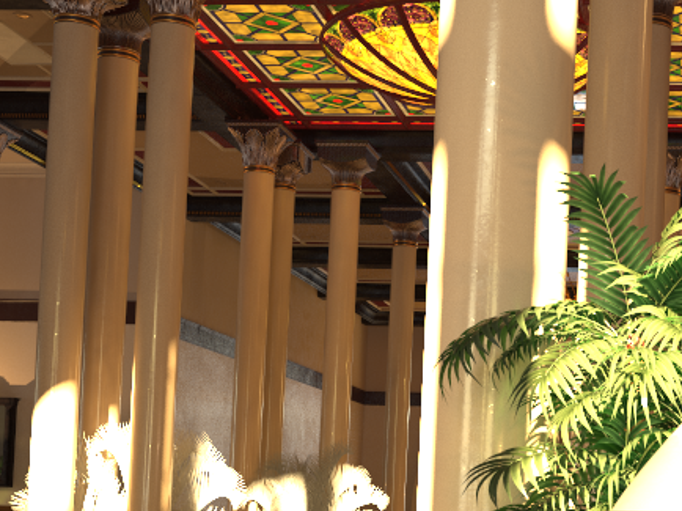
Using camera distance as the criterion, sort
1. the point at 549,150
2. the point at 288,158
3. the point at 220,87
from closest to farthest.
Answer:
the point at 549,150 → the point at 220,87 → the point at 288,158

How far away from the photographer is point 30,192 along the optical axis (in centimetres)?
2157

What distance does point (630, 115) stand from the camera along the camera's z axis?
750 centimetres

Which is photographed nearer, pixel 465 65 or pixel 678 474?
pixel 678 474

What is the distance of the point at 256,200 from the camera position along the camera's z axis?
16.8 meters

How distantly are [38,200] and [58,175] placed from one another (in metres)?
9.66

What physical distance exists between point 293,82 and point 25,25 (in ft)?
9.23

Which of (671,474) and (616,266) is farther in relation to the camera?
(616,266)

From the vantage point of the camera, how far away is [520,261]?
334cm

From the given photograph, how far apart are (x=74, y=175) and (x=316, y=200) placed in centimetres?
993

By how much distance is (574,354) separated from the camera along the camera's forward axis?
109 inches

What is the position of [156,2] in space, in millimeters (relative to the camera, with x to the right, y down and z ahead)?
(-1464, -2008, 12146)

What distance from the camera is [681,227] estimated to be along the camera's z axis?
9.91ft

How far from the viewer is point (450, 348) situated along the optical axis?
3.18m

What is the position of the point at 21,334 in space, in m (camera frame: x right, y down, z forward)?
(-4.54, 1.21, 21.19)

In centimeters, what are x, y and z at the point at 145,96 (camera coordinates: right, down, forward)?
(-222, -178, 1717)

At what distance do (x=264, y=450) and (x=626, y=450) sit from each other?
14.7 metres

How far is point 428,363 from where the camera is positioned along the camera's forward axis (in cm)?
341

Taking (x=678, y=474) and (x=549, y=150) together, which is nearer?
(x=678, y=474)

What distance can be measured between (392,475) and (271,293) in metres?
4.11

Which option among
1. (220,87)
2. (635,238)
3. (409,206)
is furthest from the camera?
(409,206)

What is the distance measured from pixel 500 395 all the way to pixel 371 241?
21.7 m

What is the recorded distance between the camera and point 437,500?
10.8 ft
